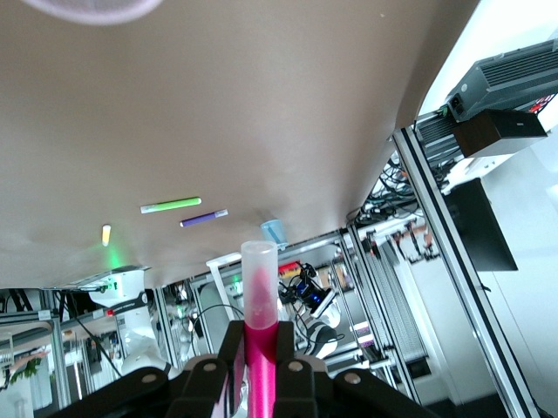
Depth estimate for point (x=71, y=107), please. (in centimeters)
39.6 cm
If I'm looking through this camera, how far away is point (x=47, y=45)? (in centimeters)
31.3 cm
Tell me how far into the scene point (x=331, y=54) sits, measured from the camera. (in centimeters)
45.1 cm
Between point (x=289, y=354) and point (x=169, y=129), what's closest to the camera?
Point (x=289, y=354)
Compute the depth of point (x=121, y=198) in camera coordinates. (in centimeters)
67.6 cm
quick q: point (x=81, y=221) under 40 cm from the cam?
No
Give the 3D distance separating point (x=121, y=198) and point (x=47, y=45). (in centimeters)
39.9 cm
